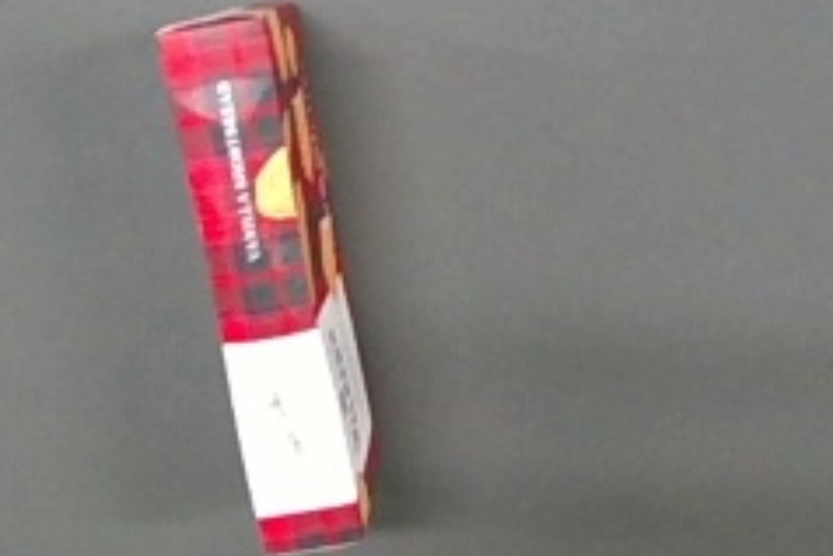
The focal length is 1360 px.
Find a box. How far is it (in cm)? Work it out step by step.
Position in the image: (274, 281)
Endpoints: (224, 12), (323, 548)
Span in pixels = sqrt((323 - 224)^2 + (548 - 12)^2) = 545 px
Real span: about 21.3 cm
Distance from the camera = focal length * real span / span in pixels = 1360 * 21.3 / 545 = 53.2 cm
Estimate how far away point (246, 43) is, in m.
0.502
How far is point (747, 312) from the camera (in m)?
0.626
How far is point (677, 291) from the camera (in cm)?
62.5
